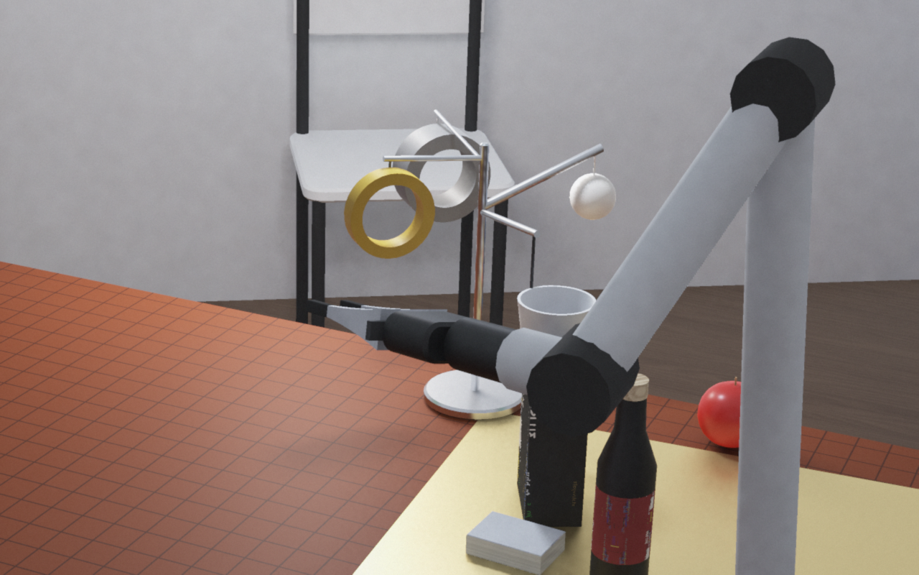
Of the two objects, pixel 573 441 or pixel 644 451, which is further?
pixel 573 441

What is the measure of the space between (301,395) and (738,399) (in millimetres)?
541

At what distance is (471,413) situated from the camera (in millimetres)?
2205

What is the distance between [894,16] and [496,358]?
3.22 meters

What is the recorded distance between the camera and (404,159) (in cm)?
211.0

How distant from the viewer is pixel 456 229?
4.35 meters

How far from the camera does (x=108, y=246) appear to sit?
166.05 inches

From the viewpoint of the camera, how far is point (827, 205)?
14.725 feet

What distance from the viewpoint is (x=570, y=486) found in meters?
1.95

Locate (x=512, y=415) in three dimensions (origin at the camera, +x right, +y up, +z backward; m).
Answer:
(0.065, -0.157, -2.229)

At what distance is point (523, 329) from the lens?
1365mm

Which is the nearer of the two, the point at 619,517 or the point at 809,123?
the point at 809,123

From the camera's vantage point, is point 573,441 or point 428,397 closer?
point 573,441

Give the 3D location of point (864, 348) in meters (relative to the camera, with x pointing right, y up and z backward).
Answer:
(0.933, -0.140, -4.181)

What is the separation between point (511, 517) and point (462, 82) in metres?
2.39

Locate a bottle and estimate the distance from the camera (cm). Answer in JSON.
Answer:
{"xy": [624, 491], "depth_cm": 179.1}

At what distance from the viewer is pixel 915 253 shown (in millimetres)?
4579

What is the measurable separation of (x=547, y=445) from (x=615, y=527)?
6.19 inches
